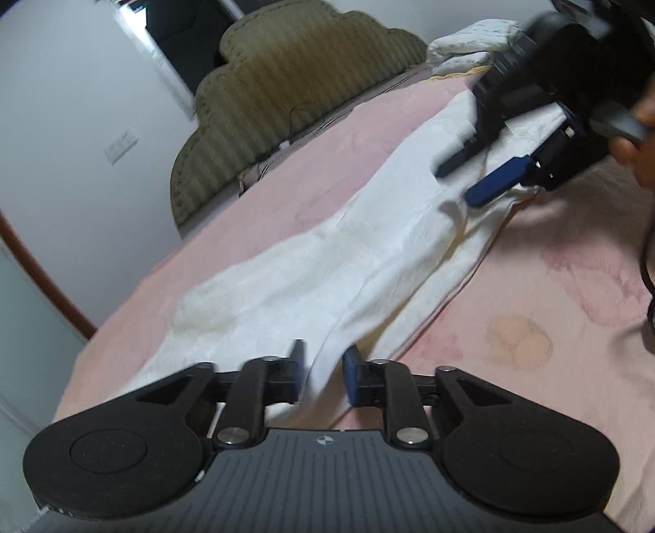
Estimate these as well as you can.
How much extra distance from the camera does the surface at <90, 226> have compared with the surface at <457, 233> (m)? Around 0.986m
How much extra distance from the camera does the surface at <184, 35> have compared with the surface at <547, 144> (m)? Around 0.998m
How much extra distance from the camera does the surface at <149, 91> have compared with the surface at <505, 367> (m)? Around 1.007m
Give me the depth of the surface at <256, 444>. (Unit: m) Around 0.061m
